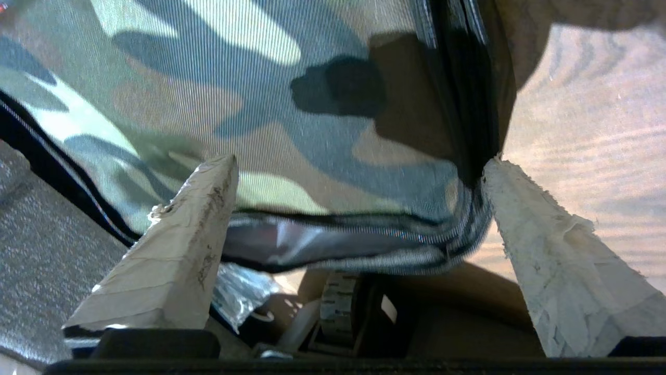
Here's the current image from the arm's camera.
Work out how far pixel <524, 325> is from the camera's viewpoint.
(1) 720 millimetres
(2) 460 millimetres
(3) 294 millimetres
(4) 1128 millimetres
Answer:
(2)
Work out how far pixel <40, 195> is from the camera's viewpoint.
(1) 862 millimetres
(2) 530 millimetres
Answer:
(2)
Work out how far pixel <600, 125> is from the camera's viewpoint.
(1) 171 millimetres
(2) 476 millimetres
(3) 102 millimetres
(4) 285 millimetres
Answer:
(4)
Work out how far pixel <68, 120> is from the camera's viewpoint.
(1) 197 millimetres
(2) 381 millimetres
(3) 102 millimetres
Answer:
(1)
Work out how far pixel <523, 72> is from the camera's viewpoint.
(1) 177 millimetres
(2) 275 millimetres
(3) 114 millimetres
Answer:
(2)
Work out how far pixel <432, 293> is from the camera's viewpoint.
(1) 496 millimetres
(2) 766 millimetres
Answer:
(1)
